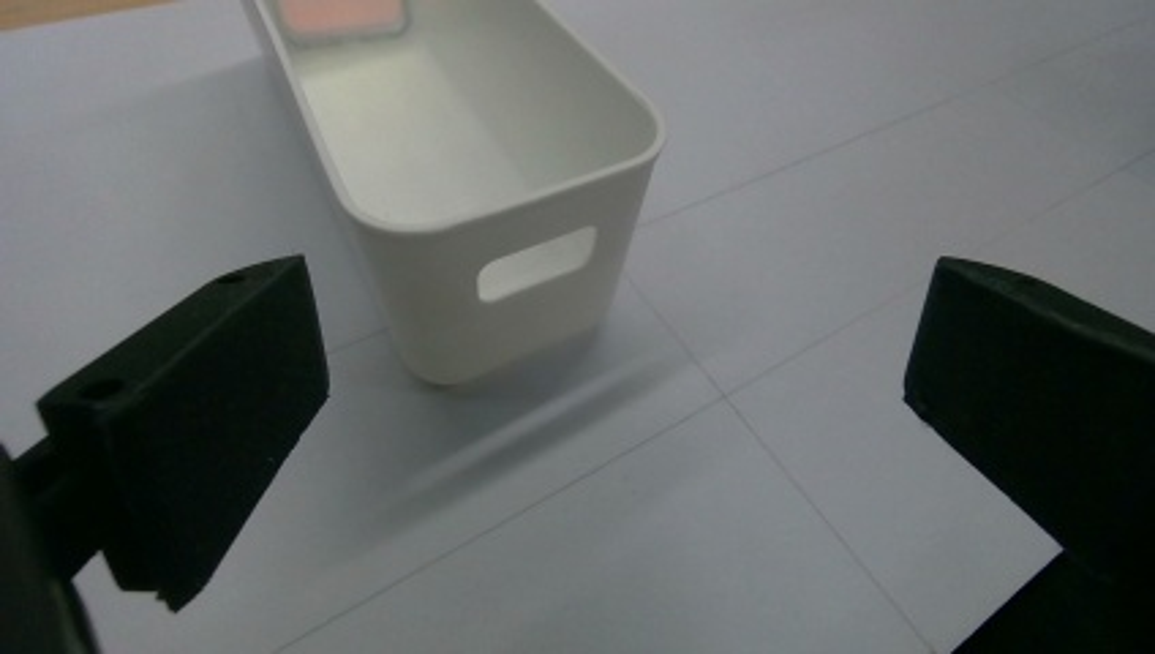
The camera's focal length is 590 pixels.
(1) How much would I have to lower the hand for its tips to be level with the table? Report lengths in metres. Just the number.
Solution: 0.119
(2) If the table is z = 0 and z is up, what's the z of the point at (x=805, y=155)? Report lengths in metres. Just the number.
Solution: 0.000
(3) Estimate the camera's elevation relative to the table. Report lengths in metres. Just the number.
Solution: 0.204
